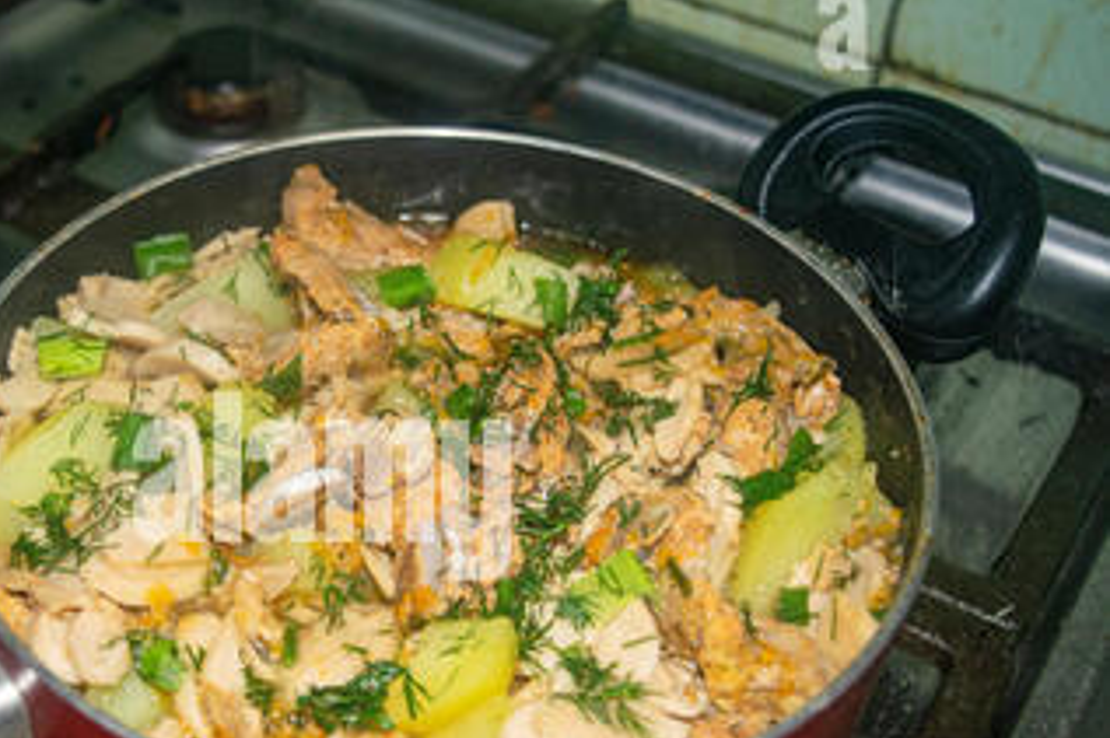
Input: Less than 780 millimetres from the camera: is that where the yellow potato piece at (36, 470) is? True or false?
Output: True
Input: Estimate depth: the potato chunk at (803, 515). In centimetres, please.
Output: 58.8 centimetres
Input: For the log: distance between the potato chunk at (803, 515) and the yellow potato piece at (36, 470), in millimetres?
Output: 198 millimetres
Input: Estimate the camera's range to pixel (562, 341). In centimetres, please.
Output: 63.6 centimetres
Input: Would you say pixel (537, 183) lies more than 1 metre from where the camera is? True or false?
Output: False
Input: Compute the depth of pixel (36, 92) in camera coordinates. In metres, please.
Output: 0.817 metres
